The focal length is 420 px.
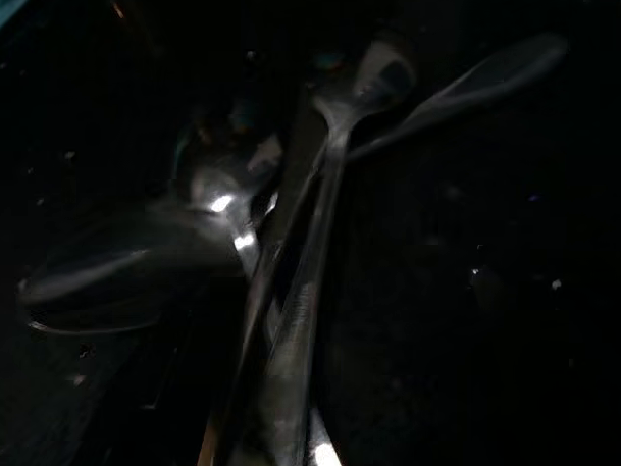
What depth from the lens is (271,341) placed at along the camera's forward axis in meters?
0.092

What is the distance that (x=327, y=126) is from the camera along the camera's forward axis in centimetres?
11.5

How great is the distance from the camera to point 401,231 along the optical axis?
0.102 metres

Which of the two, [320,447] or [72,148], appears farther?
[72,148]

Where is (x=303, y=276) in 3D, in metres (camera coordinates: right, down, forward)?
(-0.002, 0.010, 0.095)

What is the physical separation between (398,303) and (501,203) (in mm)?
35

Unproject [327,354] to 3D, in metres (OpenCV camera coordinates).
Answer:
(0.004, 0.027, 0.095)

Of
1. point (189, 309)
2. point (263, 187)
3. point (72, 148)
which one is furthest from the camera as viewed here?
point (72, 148)

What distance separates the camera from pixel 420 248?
4.02 inches

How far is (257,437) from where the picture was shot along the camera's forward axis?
8.5 cm

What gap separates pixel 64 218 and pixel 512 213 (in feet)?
0.428

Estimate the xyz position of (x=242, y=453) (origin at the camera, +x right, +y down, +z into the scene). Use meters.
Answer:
(-0.014, 0.044, 0.084)

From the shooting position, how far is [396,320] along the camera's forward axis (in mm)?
96

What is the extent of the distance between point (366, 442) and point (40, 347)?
0.083 m

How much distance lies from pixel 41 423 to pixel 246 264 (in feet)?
0.205

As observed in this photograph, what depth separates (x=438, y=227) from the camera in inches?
4.05

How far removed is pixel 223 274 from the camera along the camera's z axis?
98 mm

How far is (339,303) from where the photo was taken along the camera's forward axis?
98 mm

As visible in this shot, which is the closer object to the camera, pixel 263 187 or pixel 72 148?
pixel 263 187

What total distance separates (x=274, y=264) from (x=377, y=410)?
4.0 centimetres

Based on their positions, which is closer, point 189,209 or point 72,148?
point 189,209

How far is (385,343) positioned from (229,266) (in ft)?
0.133

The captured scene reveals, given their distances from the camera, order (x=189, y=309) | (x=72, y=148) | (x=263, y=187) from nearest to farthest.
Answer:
(x=189, y=309)
(x=263, y=187)
(x=72, y=148)
